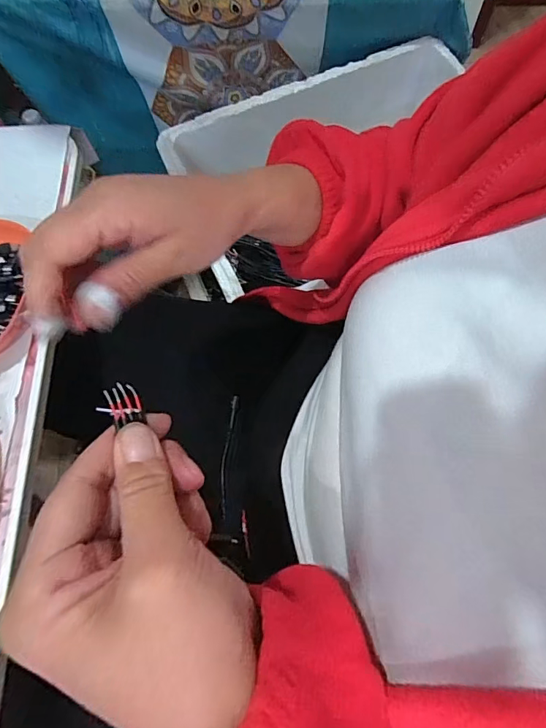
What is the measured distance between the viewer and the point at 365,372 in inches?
9.90

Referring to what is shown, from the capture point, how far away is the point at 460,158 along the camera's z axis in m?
0.223

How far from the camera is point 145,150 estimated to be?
0.779 meters

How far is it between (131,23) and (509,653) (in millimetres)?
760

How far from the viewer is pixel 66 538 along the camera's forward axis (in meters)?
0.180

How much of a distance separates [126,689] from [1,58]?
76.8 cm

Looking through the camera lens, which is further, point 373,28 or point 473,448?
point 373,28

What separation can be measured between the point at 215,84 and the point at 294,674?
78.0 centimetres

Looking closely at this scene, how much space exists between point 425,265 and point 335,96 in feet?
1.872

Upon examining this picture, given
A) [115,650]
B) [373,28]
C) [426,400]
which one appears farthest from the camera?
[373,28]

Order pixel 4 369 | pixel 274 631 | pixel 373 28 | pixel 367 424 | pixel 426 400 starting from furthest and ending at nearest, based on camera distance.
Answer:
1. pixel 373 28
2. pixel 4 369
3. pixel 367 424
4. pixel 426 400
5. pixel 274 631

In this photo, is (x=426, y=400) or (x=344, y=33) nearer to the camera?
(x=426, y=400)

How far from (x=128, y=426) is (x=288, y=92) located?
0.632 m

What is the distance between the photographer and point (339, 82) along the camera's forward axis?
63.1cm

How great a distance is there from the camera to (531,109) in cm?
18.8

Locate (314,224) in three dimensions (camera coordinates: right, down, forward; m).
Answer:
(0.033, -0.108, 0.310)

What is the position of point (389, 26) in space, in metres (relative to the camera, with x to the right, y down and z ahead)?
(0.189, -0.549, 0.594)

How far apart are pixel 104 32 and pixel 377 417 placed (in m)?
0.673

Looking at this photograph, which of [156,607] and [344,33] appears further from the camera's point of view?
[344,33]

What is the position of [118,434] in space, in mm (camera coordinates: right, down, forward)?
(-63, 26, 199)

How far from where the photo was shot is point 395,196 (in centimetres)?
31.3

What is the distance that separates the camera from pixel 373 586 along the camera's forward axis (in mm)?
221

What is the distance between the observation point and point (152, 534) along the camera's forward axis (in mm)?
174
